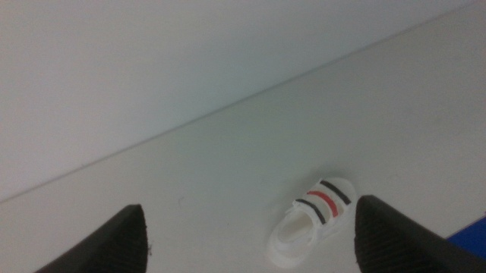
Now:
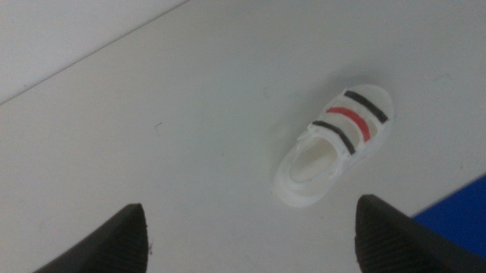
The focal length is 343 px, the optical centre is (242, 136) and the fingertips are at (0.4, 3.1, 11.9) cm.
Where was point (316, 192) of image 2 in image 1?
[298, 255]
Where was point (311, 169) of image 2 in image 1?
[295, 235]
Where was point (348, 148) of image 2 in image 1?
[321, 219]
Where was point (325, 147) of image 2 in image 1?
[305, 220]
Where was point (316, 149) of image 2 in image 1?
[299, 222]
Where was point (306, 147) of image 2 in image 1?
[291, 219]
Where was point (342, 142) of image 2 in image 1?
[316, 215]
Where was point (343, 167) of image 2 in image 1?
[318, 235]
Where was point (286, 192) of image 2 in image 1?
[275, 253]
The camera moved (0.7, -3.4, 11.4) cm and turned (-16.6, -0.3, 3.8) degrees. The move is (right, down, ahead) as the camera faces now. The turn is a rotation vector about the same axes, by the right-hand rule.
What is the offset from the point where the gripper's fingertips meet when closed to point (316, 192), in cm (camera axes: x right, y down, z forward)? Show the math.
Match in image 1: (298, 255)
Lens distortion: small
With the camera's turn undone = (298, 255) rotated by (16.6, 0.3, -3.8) degrees = (301, 148)
Disparity in y = 148 − 192 = -44 px
Pixels from centre = 148 − 136 = 12 px
Depth = (focal length × move down − pixels from centre × move ahead) / disparity = (343 × (-3.4) − 12 × 11.4) / (-44) = (-1166.2 − 136.8) / (-44) = -1303 / (-44) = 29.6 cm
Right of the camera = (x − centre x) × depth / focal length = (316 − 242) × 29.6 / 343 = 6.4 cm
Down from the camera = (y − centre y) × depth / focal length = (192 − 136) × 29.6 / 343 = 4.8 cm
Offset = (right, down, depth) − fingertips = (6.4, 4.8, 29.6) − (0.4, 3.1, 11.9) = (6.0, 1.7, 17.7) cm
Between the fingers? no
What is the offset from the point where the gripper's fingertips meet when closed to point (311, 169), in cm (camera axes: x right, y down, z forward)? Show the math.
Match in image 1: (295, 235)
Lens distortion: small
With the camera's turn undone = (295, 235) rotated by (16.6, 0.3, -3.8) degrees = (298, 130)
Disparity in y = 130 − 169 = -39 px
Pixels from centre = 130 − 136 = -6 px
Depth = (focal length × move down − pixels from centre × move ahead) / disparity = (343 × (-3.4) − (-6) × 11.4) / (-39) = (-1166.2 − (-68.4)) / (-39) = -1097.8 / (-39) = 28.1 cm
Right of the camera = (x − centre x) × depth / focal length = (311 − 242) × 28.1 / 343 = 5.7 cm
Down from the camera = (y − centre y) × depth / focal length = (169 − 136) × 28.1 / 343 = 2.7 cm
Offset = (right, down, depth) − fingertips = (5.7, 2.7, 28.1) − (0.4, 3.1, 11.9) = (5.3, -0.4, 16.2) cm
Between the fingers? no
